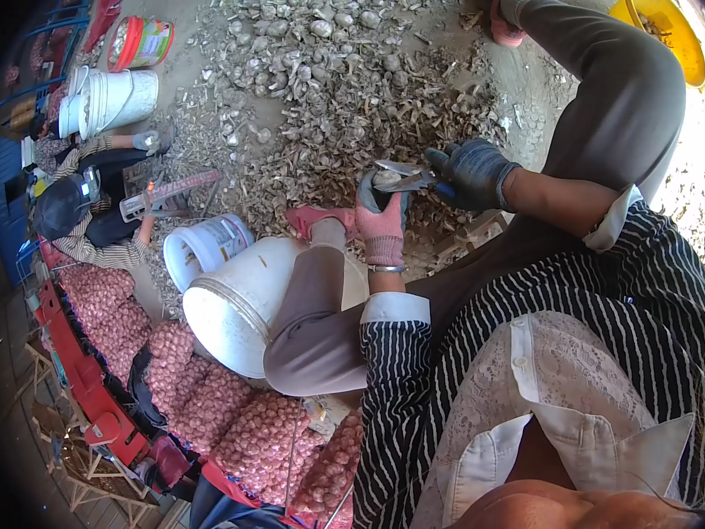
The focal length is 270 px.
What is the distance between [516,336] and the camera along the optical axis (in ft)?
0.76

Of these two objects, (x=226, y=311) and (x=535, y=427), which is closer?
(x=535, y=427)

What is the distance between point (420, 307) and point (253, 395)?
4.689ft

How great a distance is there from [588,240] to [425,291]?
1.053 ft

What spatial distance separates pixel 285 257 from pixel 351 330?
1.180ft

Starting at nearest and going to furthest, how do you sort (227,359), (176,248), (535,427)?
1. (535,427)
2. (227,359)
3. (176,248)

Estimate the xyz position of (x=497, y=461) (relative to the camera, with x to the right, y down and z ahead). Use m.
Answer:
(0.102, 0.146, 0.136)

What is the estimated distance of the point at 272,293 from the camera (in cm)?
62.7

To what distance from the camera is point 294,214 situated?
29.72 inches

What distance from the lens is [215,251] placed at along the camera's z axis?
739mm

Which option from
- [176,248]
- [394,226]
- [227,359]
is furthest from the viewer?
[176,248]

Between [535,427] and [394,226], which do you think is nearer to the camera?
[535,427]

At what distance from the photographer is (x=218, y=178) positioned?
83.3cm

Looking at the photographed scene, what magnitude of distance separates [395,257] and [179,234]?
694mm

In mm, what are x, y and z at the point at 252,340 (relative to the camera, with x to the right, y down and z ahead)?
(-327, 243, 811)

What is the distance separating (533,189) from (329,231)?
49.4cm

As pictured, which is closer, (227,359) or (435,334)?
(435,334)

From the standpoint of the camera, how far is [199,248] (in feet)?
2.32

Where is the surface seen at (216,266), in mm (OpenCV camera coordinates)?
(-395, 5, 713)

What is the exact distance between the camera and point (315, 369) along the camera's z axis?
45.5cm

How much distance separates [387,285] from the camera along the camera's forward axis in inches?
15.59

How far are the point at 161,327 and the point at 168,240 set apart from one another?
0.93m

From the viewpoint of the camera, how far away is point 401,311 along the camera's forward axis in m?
0.38
